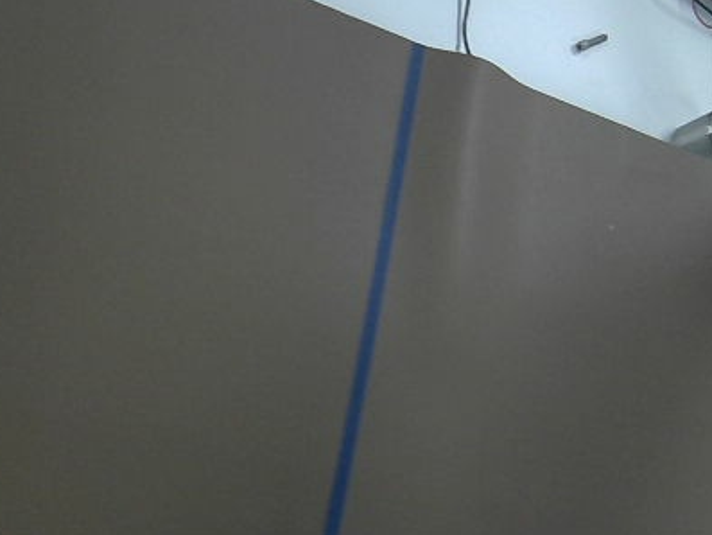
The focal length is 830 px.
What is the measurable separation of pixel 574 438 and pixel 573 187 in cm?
19.5

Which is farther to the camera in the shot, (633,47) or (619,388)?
(633,47)

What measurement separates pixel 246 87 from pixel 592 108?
1.275ft

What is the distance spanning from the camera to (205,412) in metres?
0.49

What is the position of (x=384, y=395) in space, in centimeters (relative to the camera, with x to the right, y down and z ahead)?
(1.9, 8.5, 55.2)

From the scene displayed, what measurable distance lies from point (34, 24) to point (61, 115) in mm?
55

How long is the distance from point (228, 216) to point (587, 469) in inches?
12.97

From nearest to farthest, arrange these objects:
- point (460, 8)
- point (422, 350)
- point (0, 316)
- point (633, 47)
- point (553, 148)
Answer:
point (0, 316)
point (422, 350)
point (553, 148)
point (460, 8)
point (633, 47)

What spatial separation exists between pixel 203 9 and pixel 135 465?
0.928ft

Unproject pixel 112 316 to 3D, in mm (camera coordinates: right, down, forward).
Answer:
(-139, 28, 474)

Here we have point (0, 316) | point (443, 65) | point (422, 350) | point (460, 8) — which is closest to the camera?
point (0, 316)

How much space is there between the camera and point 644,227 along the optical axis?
2.279 feet

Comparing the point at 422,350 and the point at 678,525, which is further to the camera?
the point at 678,525

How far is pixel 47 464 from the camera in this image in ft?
1.46

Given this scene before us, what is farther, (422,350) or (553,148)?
(553,148)

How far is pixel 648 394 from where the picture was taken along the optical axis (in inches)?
26.32

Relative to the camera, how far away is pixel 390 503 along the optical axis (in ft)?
1.78

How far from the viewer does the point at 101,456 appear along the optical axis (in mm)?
460

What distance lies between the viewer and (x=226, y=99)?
52.8 cm

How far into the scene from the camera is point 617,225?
68.0cm

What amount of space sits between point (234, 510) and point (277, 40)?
0.985 feet

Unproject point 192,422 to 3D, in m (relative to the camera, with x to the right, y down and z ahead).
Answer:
(-0.095, 0.091, 0.487)

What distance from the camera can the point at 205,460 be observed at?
1.600 ft
